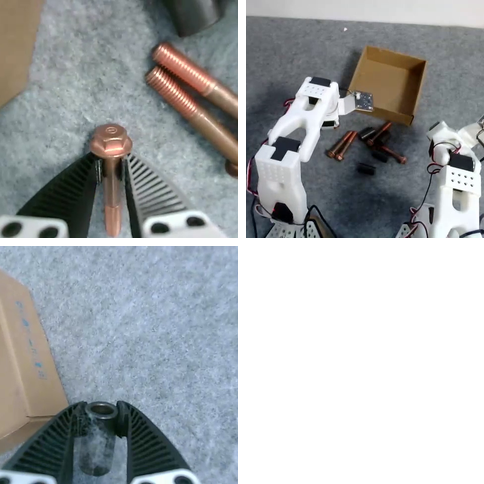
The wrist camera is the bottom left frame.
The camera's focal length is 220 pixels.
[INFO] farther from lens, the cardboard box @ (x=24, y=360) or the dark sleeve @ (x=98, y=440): cardboard box
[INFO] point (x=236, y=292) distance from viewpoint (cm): 17.0
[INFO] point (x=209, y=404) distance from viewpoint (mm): 163
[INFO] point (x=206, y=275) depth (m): 0.180
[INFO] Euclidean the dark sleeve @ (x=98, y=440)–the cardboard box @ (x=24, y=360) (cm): 9.6
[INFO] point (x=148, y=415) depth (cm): 17.6
